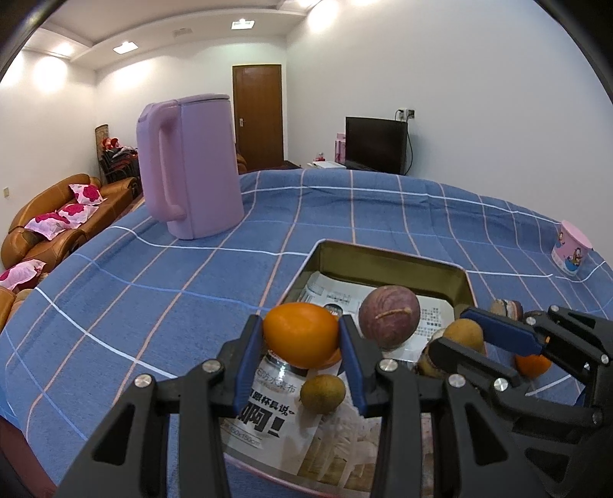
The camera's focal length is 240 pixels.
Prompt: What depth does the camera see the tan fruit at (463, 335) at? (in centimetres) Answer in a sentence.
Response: The distance from the camera to the tan fruit at (463, 335) is 9.9 centimetres.

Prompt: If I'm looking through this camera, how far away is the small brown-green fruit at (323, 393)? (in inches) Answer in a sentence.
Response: The range from the camera to the small brown-green fruit at (323, 393) is 4.8 inches.

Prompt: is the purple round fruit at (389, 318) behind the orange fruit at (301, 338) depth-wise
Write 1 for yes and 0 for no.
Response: 1

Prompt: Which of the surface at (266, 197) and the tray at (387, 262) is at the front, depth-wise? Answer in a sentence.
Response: Between the surface at (266, 197) and the tray at (387, 262), the one closer to the camera is the tray at (387, 262).

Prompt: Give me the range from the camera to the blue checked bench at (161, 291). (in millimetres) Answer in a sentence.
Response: The blue checked bench at (161, 291) sits 224 millimetres from the camera.

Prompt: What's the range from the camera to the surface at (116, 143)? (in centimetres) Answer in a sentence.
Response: Measured from the camera, the surface at (116, 143) is 257.8 centimetres away.

